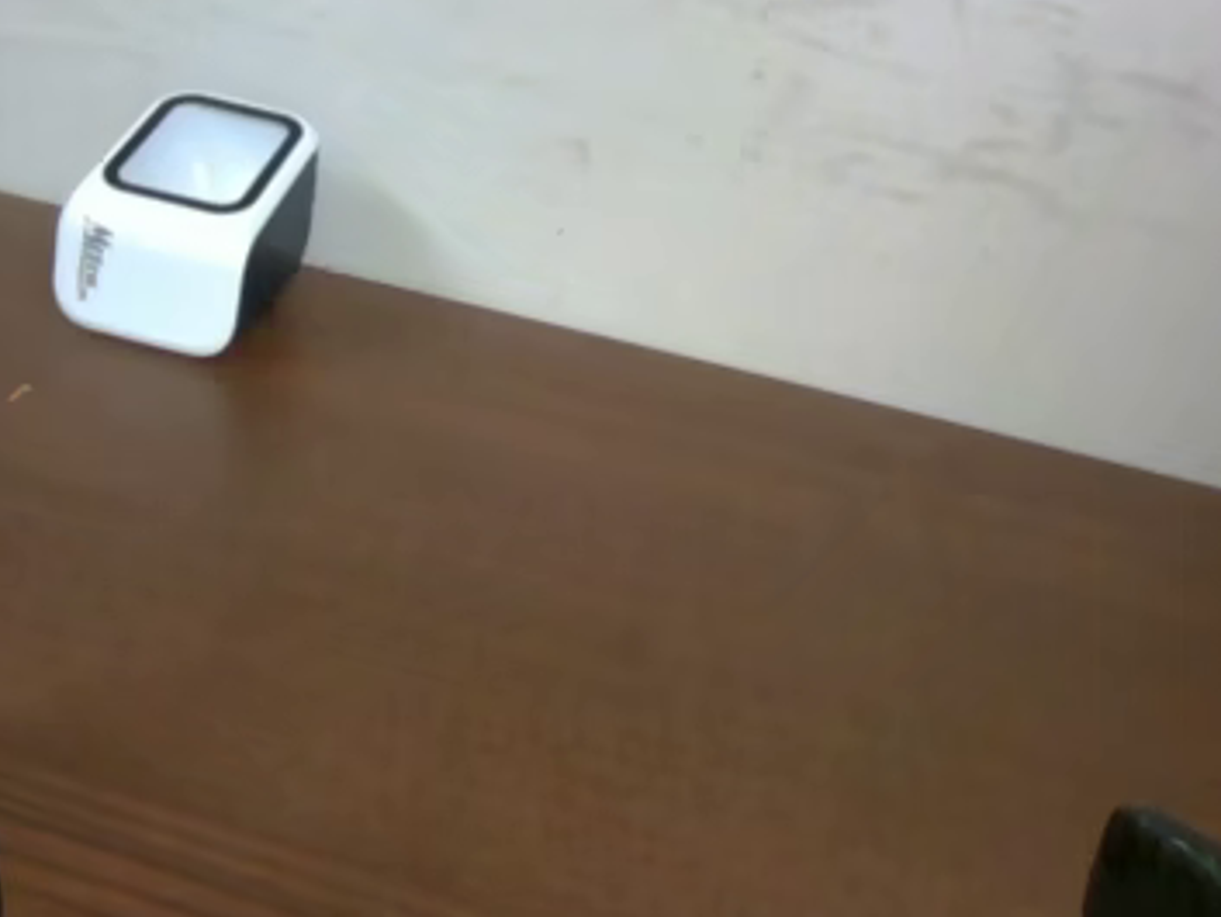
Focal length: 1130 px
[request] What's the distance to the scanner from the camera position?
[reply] ~20.0 inches
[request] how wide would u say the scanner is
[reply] ~4.5 inches
